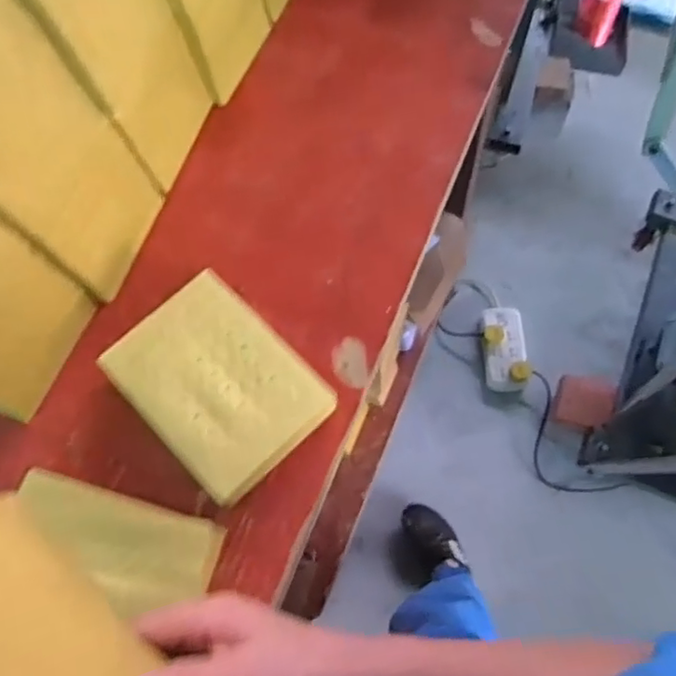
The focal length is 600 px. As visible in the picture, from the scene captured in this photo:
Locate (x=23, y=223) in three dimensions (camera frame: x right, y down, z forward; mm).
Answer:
(-230, -83, 452)

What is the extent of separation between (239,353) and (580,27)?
139.6cm

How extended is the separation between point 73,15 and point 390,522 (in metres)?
1.15

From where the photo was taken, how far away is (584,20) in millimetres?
1426

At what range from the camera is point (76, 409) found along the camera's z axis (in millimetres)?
521

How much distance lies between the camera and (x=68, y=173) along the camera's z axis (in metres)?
0.47

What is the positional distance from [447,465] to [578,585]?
1.219 feet

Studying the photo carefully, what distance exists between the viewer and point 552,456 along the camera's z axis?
1.32m

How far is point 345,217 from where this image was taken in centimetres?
57.0

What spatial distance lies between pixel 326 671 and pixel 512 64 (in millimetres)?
1309

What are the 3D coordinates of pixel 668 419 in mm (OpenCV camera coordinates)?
(622, 154, 1089)

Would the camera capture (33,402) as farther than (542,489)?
No

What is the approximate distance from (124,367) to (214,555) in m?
0.16

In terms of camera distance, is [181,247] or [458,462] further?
[458,462]

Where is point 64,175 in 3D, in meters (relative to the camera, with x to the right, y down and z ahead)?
(-0.209, -0.124, 0.473)

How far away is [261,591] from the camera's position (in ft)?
1.51

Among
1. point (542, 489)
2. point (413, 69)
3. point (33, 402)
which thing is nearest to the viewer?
point (33, 402)

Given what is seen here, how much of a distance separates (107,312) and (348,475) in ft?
1.78

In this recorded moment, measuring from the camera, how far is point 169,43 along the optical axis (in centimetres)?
54.6

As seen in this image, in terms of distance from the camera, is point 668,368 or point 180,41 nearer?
point 180,41

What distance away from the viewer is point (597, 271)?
1462 mm

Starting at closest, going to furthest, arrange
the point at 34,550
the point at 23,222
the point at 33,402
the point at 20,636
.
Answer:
1. the point at 20,636
2. the point at 34,550
3. the point at 23,222
4. the point at 33,402

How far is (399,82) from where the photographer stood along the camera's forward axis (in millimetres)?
614
